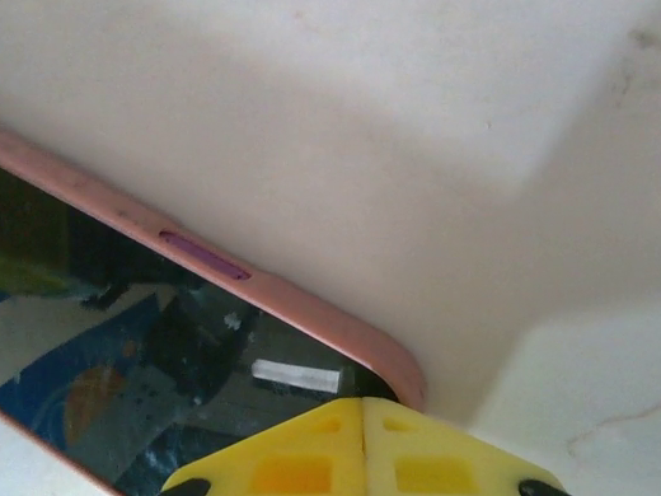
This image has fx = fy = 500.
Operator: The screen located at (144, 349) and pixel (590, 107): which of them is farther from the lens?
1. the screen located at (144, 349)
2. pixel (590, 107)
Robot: 1
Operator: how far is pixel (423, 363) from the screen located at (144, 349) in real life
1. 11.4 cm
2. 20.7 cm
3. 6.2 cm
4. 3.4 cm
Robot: 3
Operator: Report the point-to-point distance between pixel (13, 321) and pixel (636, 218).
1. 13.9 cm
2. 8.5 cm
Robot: 1
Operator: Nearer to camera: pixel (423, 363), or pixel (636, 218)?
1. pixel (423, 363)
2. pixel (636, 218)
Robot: 2
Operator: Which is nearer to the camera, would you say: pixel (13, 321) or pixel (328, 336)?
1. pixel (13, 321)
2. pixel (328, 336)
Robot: 2
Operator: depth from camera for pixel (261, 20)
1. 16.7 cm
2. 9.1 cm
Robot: 2
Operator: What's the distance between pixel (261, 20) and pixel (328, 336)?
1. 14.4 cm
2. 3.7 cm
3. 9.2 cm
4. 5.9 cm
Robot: 4
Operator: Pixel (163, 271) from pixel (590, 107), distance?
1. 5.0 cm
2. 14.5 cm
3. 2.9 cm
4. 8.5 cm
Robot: 4
